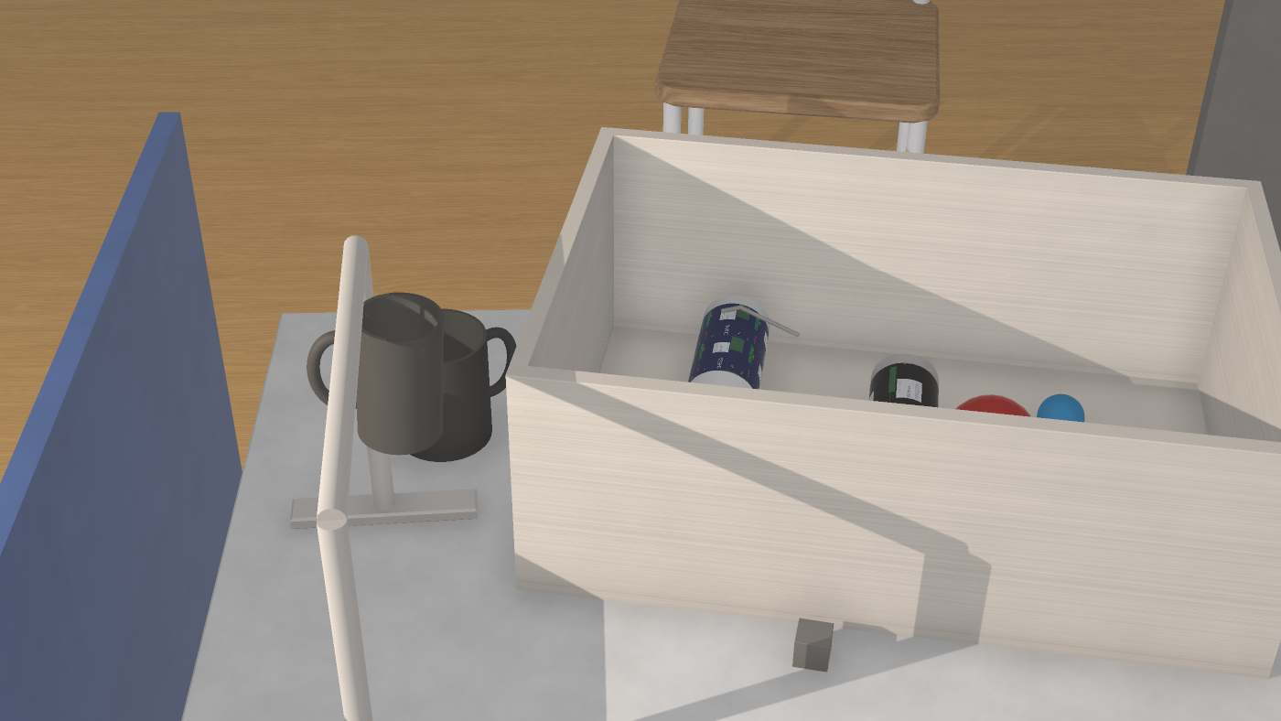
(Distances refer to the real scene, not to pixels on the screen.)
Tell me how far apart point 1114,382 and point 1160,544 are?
393 mm

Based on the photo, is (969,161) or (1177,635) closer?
(1177,635)

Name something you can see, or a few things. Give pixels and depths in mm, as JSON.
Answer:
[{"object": "block", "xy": [812, 645], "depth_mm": 1288}, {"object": "hex key", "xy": [760, 317], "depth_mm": 1570}]

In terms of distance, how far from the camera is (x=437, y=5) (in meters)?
3.93

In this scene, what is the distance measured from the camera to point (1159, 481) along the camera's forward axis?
1.21m

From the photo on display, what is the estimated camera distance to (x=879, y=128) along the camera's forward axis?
11.290ft

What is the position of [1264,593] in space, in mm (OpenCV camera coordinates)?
(469, 175, 1250)

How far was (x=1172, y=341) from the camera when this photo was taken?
1.59 metres

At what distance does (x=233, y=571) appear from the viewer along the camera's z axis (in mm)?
1391

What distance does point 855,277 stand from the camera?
1.60m

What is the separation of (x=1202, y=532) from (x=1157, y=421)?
34.7 centimetres

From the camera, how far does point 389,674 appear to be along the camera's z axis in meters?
1.30

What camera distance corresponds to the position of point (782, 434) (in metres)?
1.24

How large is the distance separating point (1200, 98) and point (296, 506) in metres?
2.69

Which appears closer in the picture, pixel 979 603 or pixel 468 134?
pixel 979 603

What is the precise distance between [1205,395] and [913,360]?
0.28 metres

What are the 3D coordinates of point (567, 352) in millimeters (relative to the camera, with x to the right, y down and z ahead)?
(-62, -7, 1425)

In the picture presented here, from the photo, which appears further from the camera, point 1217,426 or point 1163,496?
point 1217,426
